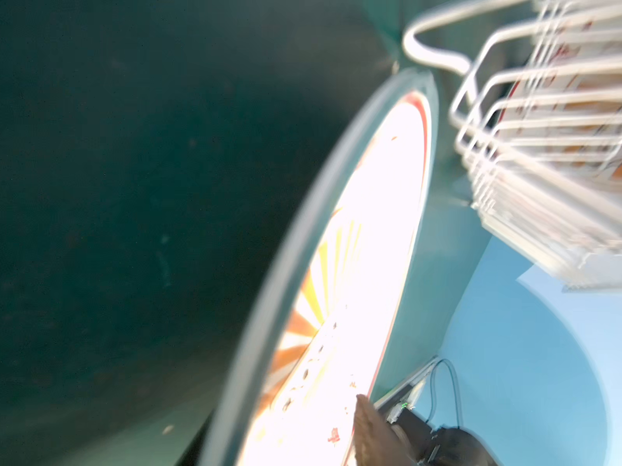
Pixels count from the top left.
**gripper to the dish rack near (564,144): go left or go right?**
Right.

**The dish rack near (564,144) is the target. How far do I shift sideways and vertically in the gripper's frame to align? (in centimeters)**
Right 20.8 centimeters and up 7.2 centimeters.

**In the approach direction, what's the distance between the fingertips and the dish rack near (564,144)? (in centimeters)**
14.9 centimeters.

